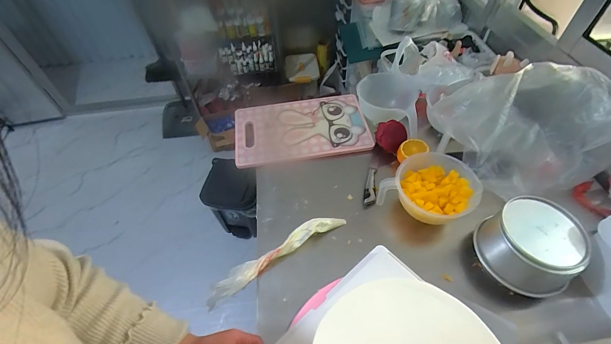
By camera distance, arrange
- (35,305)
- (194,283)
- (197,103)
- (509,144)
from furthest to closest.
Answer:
(197,103), (194,283), (509,144), (35,305)

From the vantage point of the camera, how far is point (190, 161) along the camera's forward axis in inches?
67.60

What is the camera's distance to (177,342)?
0.39 metres

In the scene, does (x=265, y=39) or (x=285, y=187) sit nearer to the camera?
(x=285, y=187)

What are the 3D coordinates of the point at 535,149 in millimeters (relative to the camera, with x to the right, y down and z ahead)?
(476, -46, 617)

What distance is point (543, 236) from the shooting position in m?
0.50

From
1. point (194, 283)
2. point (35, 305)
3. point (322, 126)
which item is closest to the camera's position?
point (35, 305)

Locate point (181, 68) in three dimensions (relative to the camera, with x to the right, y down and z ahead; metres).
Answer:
(-0.655, -0.547, 1.575)

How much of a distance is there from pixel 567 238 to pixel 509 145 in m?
0.24

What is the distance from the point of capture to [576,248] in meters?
0.49

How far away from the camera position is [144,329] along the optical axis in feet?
1.27

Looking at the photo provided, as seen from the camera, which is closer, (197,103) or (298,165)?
(298,165)

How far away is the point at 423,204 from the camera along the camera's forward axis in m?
0.59

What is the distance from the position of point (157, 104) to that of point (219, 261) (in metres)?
1.28

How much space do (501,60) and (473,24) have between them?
1.481 ft

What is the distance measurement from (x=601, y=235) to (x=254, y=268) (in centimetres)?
60.9

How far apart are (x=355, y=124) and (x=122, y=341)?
0.67m

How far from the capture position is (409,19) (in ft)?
3.67

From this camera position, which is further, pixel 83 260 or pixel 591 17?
pixel 591 17

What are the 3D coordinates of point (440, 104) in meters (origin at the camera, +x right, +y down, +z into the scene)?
(0.302, -0.151, 0.665)

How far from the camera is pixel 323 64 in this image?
1797mm

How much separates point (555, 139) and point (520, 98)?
0.375 ft

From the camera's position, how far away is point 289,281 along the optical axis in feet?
1.89
